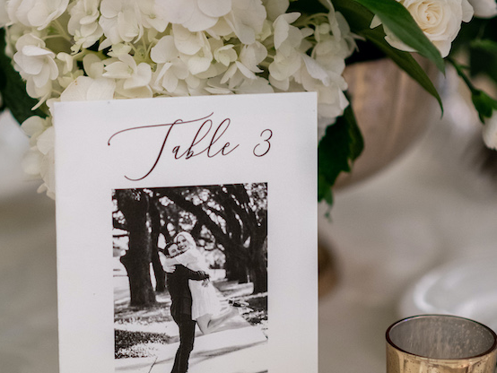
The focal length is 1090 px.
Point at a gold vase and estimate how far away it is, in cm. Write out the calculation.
Pixel: (381, 129)
Edge pixels: (320, 294), (419, 59)
Size in pixels = √((419 − 320)² + (294 − 59)²) = 255 px
Real size ≈ 17.1 cm
Distance = focal length × real size / size in pixels = 1090 × 17.1 / 255 = 73.1 cm
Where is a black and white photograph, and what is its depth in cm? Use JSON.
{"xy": [189, 281], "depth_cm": 56.1}
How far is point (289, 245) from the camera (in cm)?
56.7
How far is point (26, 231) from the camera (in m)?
0.859
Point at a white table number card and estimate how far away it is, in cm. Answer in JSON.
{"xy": [186, 267], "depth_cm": 56.0}
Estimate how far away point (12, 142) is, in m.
0.943
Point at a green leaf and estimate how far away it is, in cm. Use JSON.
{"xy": [371, 3], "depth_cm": 50.7}
